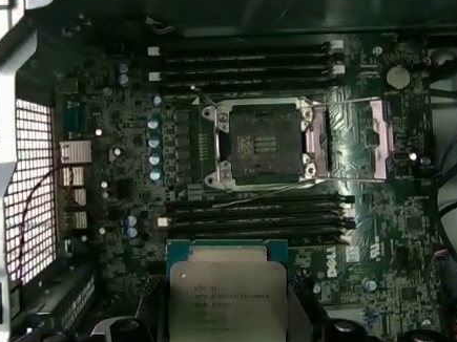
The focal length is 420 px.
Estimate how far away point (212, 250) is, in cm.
15.5
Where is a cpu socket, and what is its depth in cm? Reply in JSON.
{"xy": [270, 140], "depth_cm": 34.4}
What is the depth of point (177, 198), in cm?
34.3
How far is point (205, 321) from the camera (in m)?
0.150
